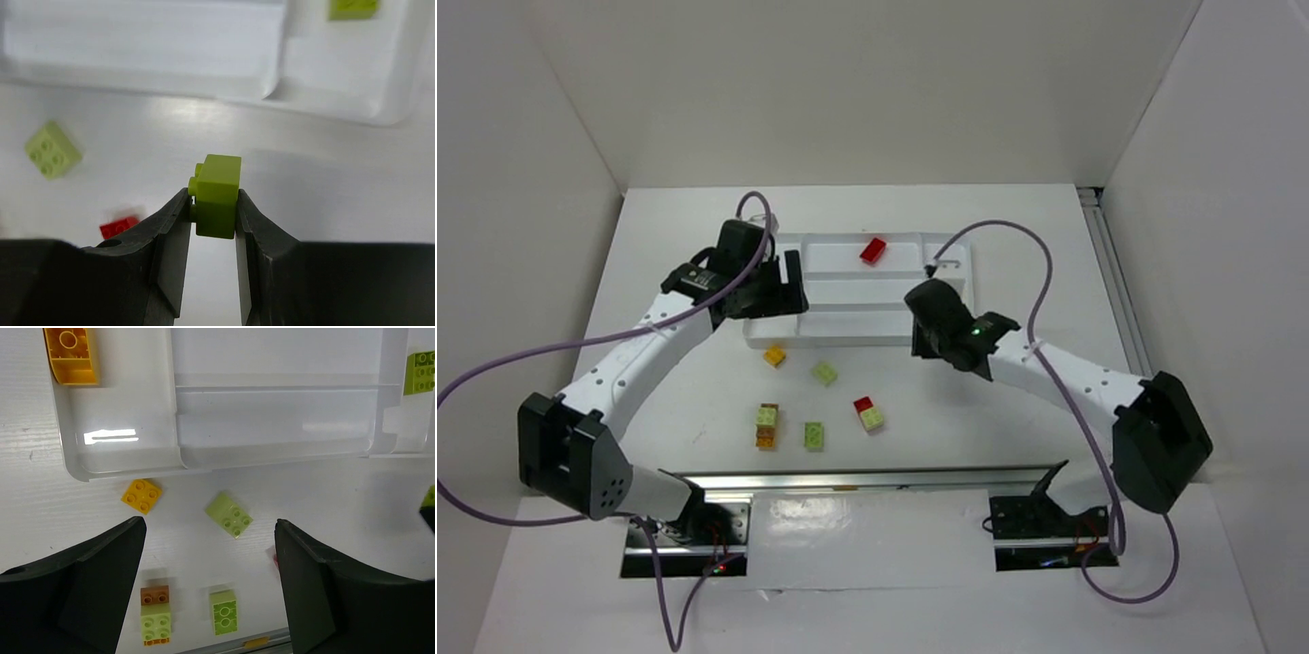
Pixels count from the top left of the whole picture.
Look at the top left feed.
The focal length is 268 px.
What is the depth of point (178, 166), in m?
0.250
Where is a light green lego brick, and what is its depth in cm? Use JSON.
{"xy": [221, 179], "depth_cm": 11.8}
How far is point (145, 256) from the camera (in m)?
0.063
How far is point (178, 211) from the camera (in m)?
0.107
